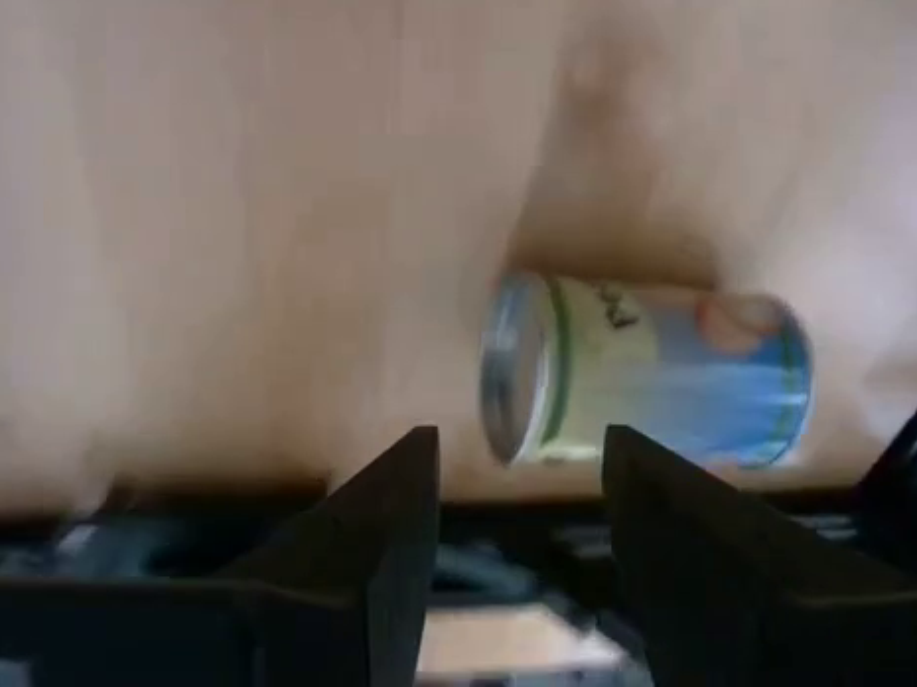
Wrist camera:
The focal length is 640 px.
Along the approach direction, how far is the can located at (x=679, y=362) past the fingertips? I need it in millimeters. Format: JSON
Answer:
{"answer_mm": 94}
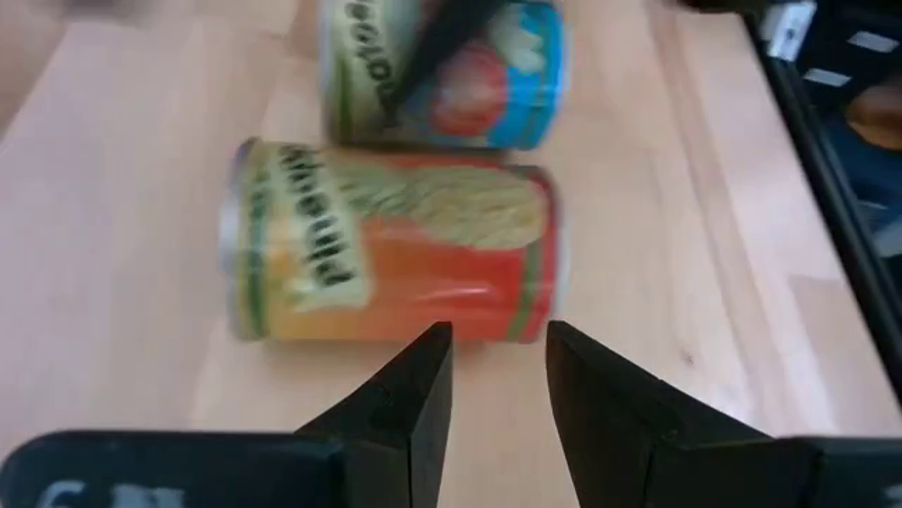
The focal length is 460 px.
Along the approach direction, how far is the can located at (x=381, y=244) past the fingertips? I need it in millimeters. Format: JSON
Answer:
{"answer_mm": 33}
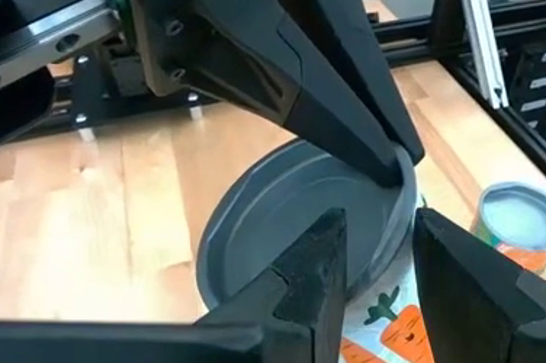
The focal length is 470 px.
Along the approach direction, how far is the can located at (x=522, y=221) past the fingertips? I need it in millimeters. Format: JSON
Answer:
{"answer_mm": 207}
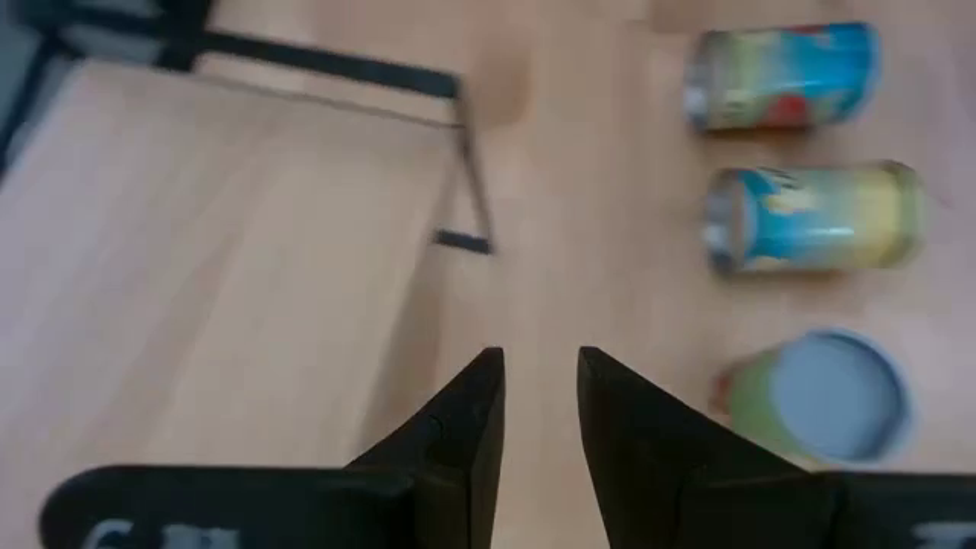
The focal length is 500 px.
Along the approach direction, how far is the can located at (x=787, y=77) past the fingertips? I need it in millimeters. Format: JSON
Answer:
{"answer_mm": 249}
